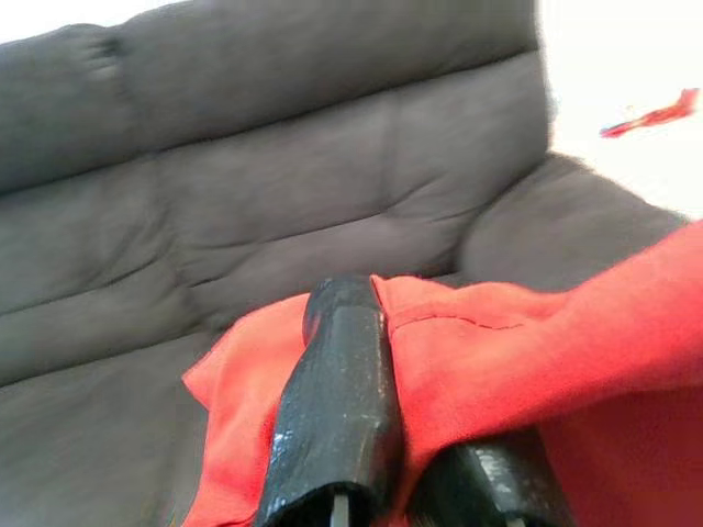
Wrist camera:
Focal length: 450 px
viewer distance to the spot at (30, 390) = 0.768 m
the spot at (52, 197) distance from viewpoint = 0.774 m
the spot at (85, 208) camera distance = 0.776 m
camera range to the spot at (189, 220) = 0.783 m
